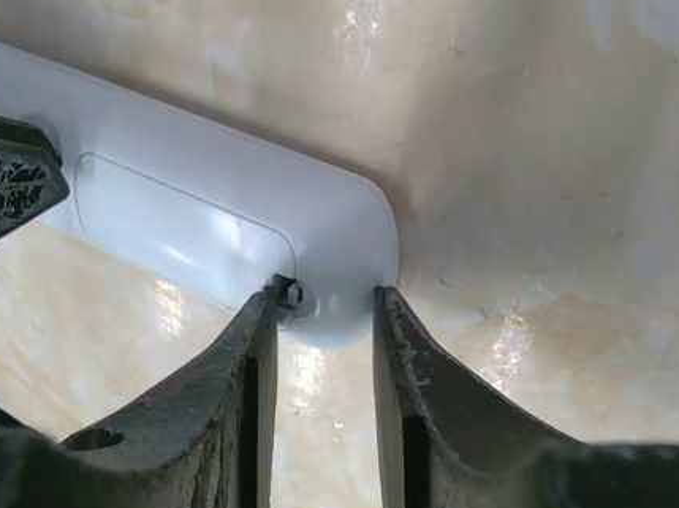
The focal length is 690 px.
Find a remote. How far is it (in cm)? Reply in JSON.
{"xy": [197, 197], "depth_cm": 14.6}
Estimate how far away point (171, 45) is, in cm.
15.7
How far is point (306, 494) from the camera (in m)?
0.217
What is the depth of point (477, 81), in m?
0.124
